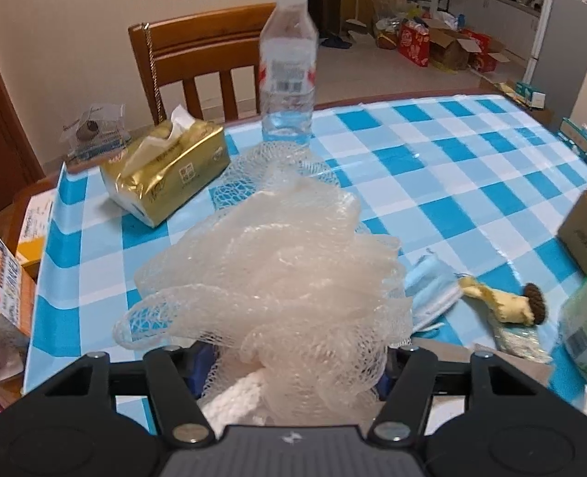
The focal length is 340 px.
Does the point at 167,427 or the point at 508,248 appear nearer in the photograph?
the point at 167,427

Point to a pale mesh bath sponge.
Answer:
[277, 264]

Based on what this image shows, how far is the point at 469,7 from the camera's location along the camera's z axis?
3.488m

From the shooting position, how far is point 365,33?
3276mm

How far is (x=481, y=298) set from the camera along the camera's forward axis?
0.287 metres

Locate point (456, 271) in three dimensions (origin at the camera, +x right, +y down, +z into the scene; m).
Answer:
(0.168, 0.033, 0.325)

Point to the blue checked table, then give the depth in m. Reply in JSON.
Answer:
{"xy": [457, 163], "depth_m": 0.449}

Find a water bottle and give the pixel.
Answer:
[289,66]

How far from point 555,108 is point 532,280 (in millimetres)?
2147

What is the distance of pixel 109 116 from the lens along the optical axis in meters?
1.615

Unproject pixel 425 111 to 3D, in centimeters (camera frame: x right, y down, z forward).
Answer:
(23.4, -22.7, 54.9)

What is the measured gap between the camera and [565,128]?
1284mm

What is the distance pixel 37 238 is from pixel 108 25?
1.655m

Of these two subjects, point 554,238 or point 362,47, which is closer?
point 554,238

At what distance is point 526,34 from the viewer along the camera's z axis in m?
2.912

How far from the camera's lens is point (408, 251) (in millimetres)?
342

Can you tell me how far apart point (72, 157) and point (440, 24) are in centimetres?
344.8

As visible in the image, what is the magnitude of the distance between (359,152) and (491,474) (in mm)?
448

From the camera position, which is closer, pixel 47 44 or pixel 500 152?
pixel 500 152

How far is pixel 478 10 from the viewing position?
341.6cm
